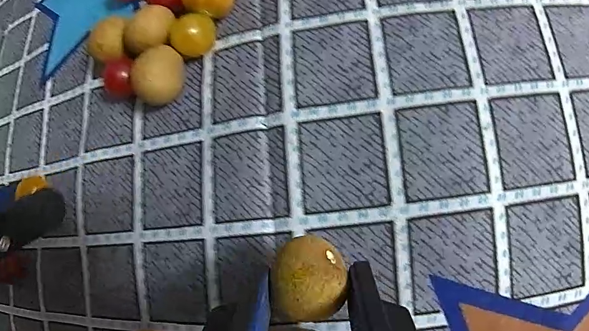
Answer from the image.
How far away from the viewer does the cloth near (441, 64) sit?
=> About 0.147 m
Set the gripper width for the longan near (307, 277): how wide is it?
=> About 0.023 m
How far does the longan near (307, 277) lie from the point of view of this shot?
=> About 0.108 m
